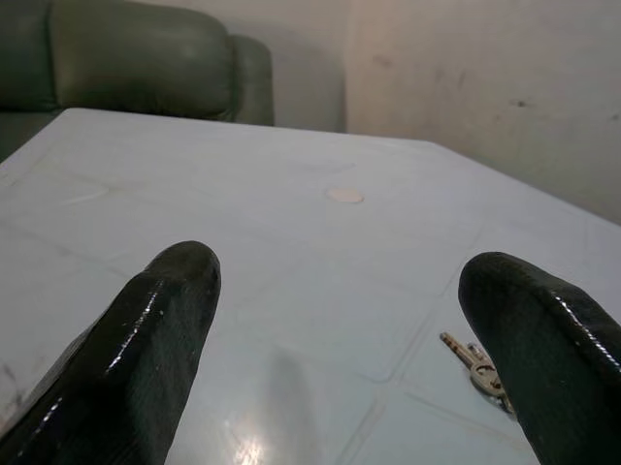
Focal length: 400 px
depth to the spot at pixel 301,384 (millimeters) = 215
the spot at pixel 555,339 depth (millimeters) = 69
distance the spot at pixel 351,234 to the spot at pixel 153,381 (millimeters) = 344
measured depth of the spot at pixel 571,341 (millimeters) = 65
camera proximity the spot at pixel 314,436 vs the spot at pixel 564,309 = spot at pixel 564,309
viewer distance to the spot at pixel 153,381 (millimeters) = 65
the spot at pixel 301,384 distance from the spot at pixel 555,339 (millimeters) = 168
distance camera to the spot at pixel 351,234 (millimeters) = 403
